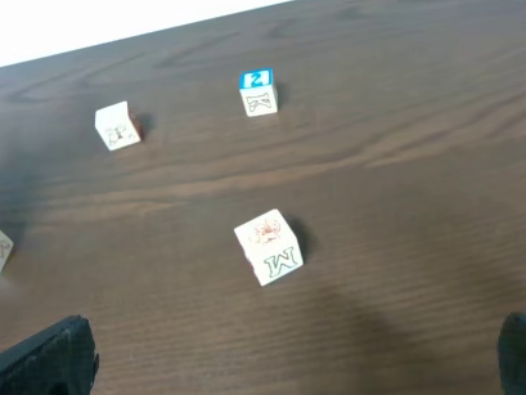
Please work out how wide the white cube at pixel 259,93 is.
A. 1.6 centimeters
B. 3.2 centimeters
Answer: B
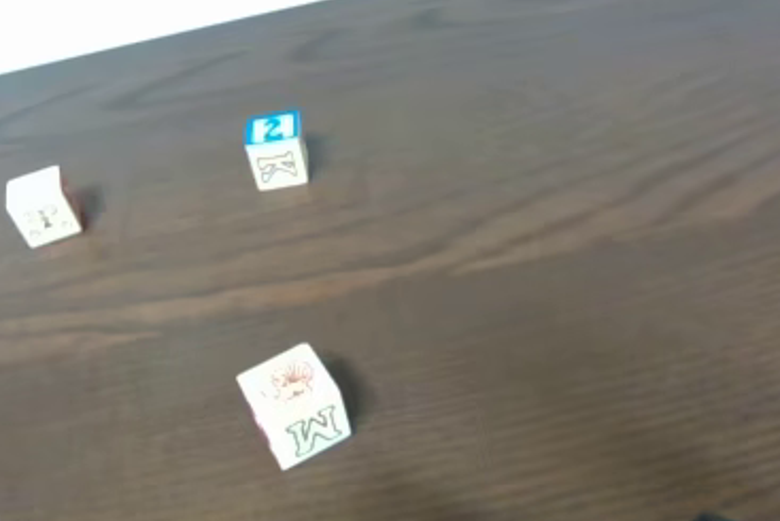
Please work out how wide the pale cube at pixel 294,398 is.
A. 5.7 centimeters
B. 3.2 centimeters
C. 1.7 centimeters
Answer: B
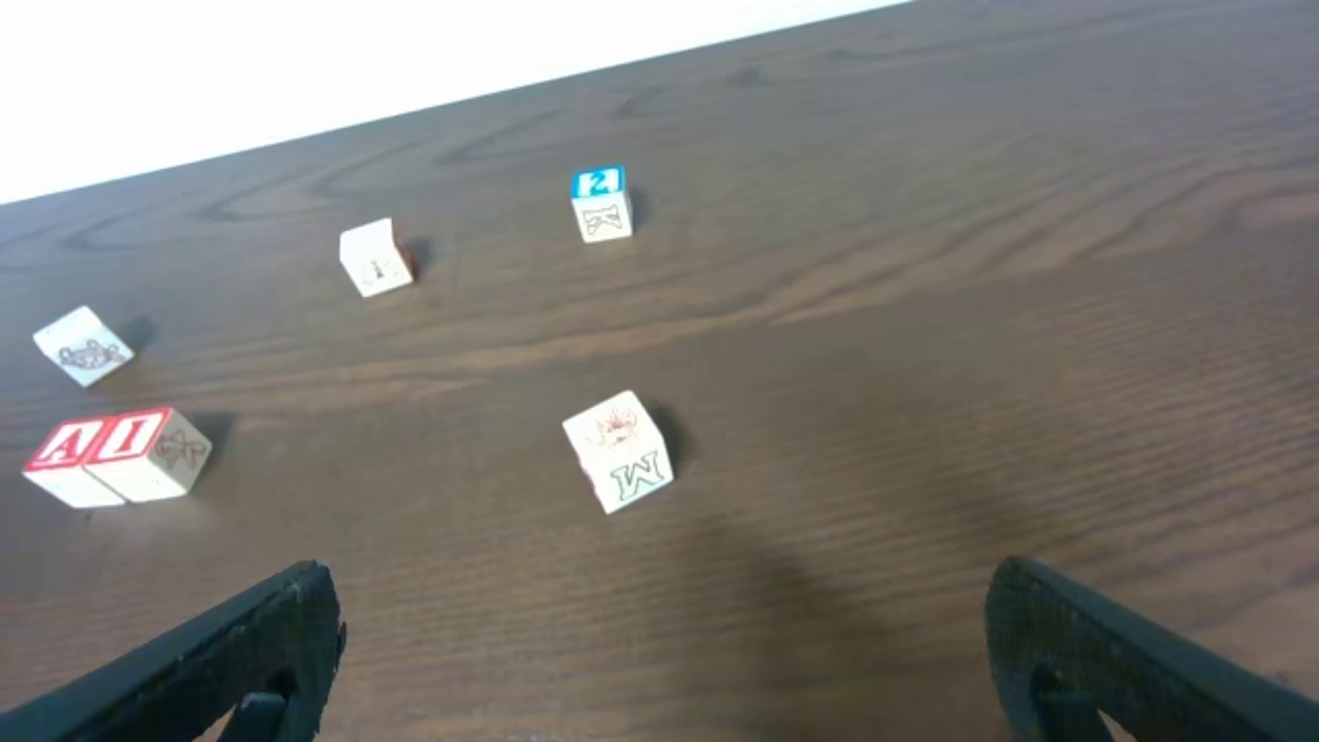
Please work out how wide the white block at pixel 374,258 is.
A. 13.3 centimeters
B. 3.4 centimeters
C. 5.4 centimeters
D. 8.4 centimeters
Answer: B
